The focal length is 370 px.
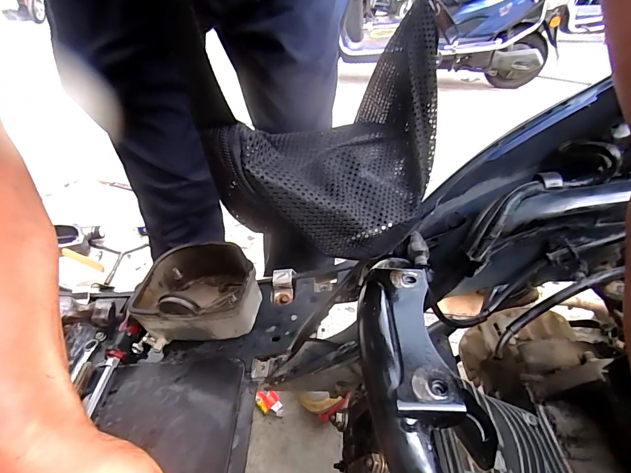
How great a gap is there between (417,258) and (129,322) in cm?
33.8

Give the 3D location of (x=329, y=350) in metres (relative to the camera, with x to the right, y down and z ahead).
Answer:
(0.016, 0.139, 0.446)

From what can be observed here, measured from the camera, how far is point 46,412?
193mm

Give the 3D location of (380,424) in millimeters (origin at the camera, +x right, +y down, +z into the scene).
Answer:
(35, 101, 197)

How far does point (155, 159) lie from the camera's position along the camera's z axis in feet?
1.468

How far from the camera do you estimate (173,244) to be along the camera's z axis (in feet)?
1.718

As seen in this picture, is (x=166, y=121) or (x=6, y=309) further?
(x=166, y=121)

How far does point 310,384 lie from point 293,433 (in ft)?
0.812

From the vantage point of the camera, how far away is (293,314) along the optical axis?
44.1 cm

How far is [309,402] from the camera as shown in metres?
0.702

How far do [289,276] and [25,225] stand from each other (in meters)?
0.293

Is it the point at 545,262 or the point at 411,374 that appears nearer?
the point at 411,374

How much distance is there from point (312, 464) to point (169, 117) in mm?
599

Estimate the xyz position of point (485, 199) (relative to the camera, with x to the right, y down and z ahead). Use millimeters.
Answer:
(196, -43, 422)

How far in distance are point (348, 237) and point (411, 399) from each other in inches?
3.81

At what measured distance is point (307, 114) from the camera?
476 millimetres

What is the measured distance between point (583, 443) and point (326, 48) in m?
0.497

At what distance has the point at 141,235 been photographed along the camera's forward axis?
1167 millimetres

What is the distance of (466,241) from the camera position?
1.161 ft

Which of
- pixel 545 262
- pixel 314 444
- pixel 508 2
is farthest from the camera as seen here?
pixel 508 2

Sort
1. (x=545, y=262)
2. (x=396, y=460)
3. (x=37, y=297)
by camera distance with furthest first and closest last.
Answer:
(x=545, y=262), (x=37, y=297), (x=396, y=460)

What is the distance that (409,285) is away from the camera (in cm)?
25.4

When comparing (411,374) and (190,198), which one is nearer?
(411,374)
